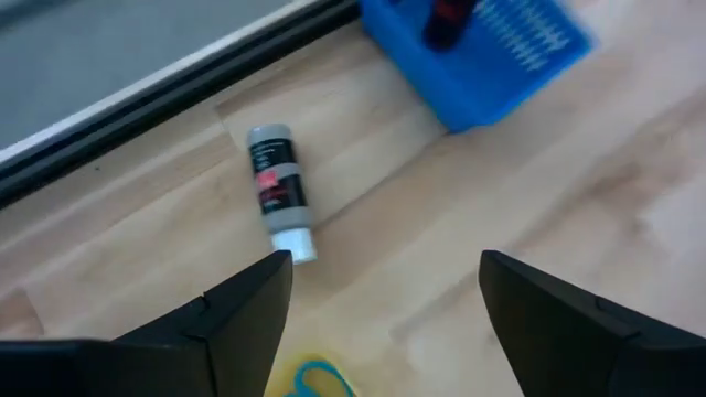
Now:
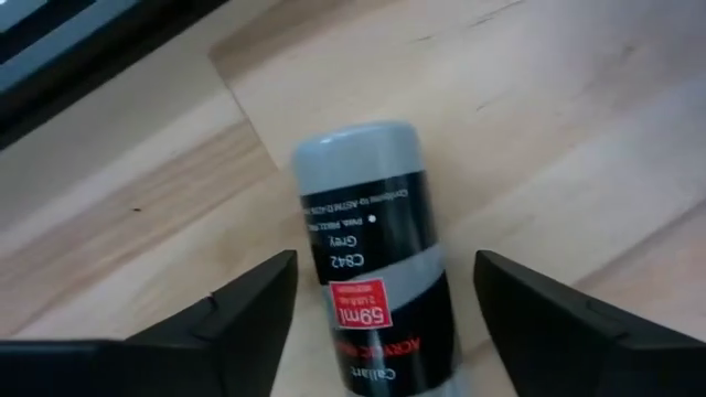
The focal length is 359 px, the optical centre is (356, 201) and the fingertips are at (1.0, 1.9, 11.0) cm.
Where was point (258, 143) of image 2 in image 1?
[229, 143]
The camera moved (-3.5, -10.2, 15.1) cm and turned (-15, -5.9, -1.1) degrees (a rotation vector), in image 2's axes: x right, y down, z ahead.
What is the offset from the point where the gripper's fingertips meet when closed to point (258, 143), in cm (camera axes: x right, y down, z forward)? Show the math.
In image 1: (229, 143)
Lens distortion: small
Corrected for the turn = (229, 143) rotated by (15, 5.9, 1.1) degrees = (263, 41)
Parallax in y = 41 − 143 = -102 px
Pixels from centre = 41 − 201 = -160 px
Depth = (focal length × move down − pixels from centre × move ahead) / parallax = (359 × (-10.2) − (-160) × 15.1) / (-102) = (-3661.8 − (-2416)) / (-102) = -1245.8 / (-102) = 12.2 cm
Right of the camera = (x − centre x) × depth / focal length = (258 − 356) × 12.2 / 359 = -3.3 cm
Down from the camera = (y − centre y) × depth / focal length = (143 − 201) × 12.2 / 359 = -2.0 cm
From the fingertips = (right, down, depth) − fingertips = (-3.3, -2.0, 12.2) − (1.0, 1.9, 11.0) = (-4.3, -3.9, 1.2) cm
Would the fingertips close on that exact spot? no
